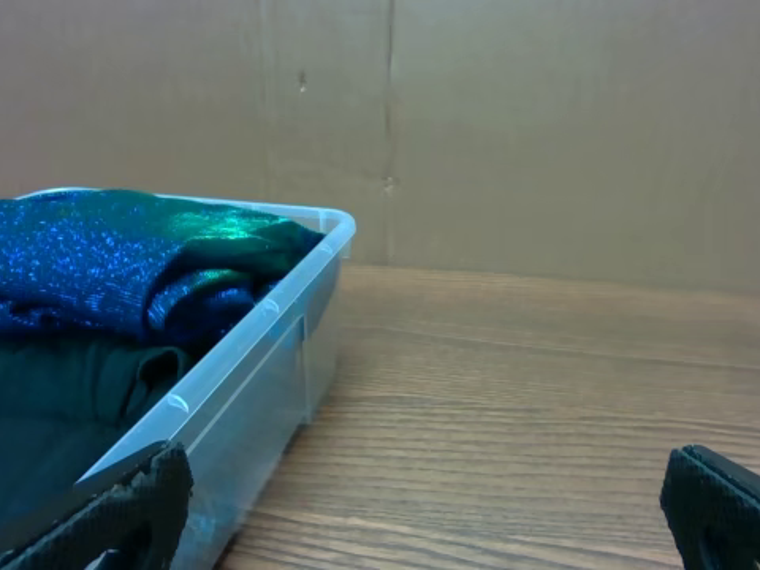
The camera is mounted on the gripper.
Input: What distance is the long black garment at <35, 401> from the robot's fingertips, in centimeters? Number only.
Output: 22.4
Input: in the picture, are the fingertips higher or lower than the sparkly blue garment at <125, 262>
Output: lower
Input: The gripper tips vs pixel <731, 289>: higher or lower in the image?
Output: lower
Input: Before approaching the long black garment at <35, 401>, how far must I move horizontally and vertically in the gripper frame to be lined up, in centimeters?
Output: 17.8 left; 7.4 down
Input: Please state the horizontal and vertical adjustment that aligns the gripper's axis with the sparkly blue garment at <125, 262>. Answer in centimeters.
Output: 15.4 left; 2.7 down
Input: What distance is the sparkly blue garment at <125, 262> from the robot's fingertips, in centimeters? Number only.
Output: 22.9
